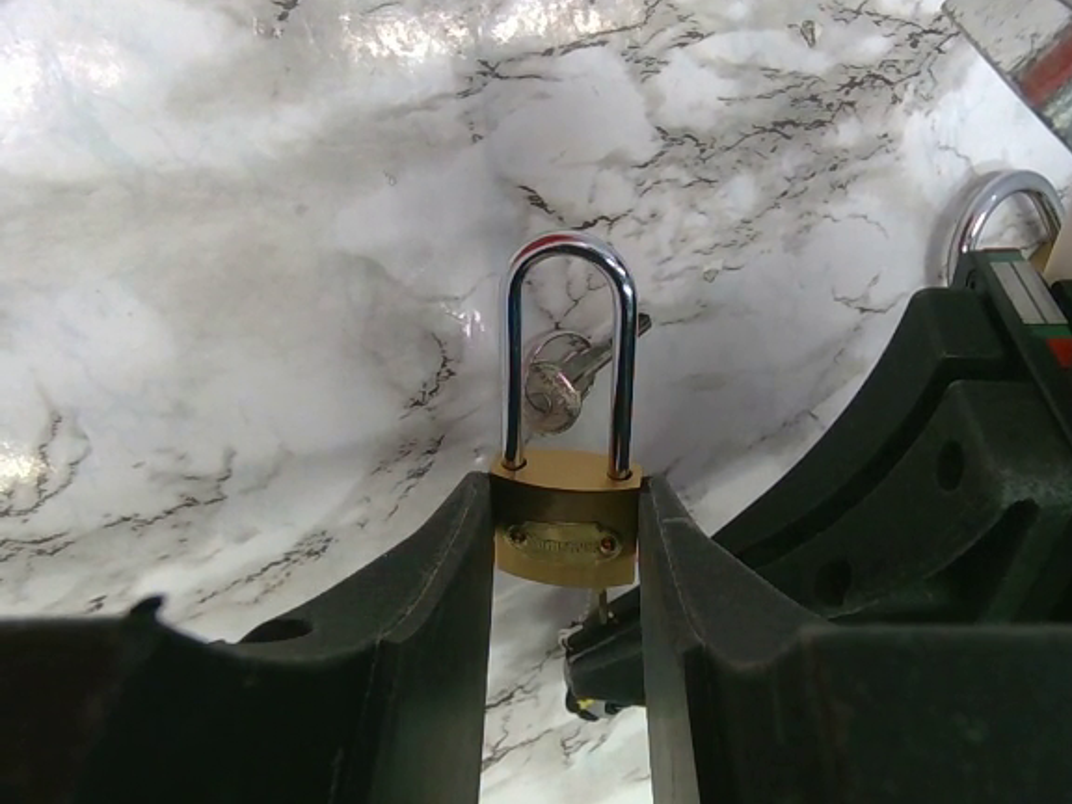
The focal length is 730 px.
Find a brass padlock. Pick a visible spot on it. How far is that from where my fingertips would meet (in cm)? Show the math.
Where the fingertips would meet: at (569, 491), depth ≈ 14.9 cm
Brass padlock: at (564, 503), depth ≈ 12.6 cm
Forward = object depth − fingertip depth = 12.6 − 14.9 = -2.3 cm
Right of the fingertips ≈ 0.0 cm
Down from the fingertips ≈ -0.1 cm
Straight-line distance = √(forward² + right² + down²) = √((-2.3)² + 0.0² + (-0.1)²) = 2.3 cm
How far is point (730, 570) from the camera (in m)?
0.096
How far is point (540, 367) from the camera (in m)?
0.187
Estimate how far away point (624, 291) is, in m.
0.120
